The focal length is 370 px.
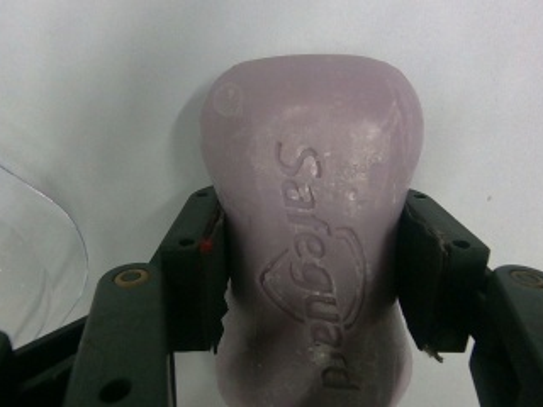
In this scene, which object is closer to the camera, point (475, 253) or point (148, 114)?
point (475, 253)

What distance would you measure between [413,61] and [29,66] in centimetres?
10.4

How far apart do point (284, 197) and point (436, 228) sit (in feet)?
0.11

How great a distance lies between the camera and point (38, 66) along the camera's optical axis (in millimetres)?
99

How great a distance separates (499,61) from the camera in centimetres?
10.0

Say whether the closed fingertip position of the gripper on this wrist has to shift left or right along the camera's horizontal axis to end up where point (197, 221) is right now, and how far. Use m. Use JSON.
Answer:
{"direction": "left", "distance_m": 0.026}

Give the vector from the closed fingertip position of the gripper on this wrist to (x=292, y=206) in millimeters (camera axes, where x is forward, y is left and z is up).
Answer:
(-46, 7, 6)

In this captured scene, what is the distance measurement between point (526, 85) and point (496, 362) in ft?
0.26

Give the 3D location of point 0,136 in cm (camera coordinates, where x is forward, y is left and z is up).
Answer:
(10.2, 7.6, 1.9)

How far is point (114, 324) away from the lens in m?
0.06

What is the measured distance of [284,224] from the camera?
0.222 feet

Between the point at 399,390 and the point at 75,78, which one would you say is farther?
the point at 75,78

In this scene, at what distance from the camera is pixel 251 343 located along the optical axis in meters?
0.07

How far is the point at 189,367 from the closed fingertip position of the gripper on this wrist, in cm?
5.7

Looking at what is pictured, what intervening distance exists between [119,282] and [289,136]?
0.04m

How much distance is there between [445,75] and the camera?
10.1 centimetres

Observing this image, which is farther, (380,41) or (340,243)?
(380,41)

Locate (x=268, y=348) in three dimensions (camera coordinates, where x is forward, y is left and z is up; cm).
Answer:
(7.3, 0.0, -2.9)

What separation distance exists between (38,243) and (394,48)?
11.6 centimetres

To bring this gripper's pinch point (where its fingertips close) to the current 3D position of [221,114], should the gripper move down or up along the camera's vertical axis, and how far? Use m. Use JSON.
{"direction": "up", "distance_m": 0.023}

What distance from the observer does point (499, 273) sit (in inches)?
2.63

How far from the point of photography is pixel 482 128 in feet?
0.34

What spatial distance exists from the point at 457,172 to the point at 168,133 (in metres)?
0.08

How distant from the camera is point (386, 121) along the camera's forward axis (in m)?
0.07

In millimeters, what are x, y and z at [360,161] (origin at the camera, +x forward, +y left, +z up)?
(66, -16, 7)
